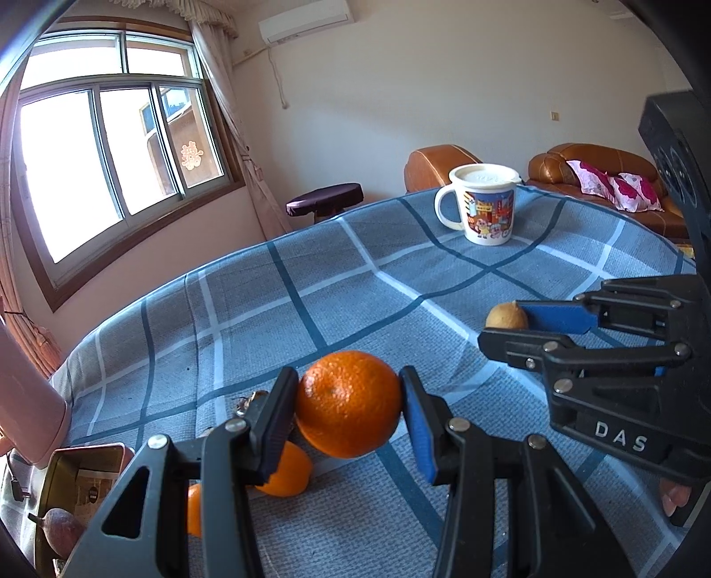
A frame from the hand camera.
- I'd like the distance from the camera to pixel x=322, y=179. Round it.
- 2.3 metres.
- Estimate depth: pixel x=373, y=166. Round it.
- 2.2 metres.
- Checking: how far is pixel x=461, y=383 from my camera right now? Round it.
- 0.2 metres.
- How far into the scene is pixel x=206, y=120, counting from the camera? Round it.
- 1.6 metres.
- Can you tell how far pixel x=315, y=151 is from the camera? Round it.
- 2.1 metres.
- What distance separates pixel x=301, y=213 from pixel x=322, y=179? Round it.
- 0.6 metres.
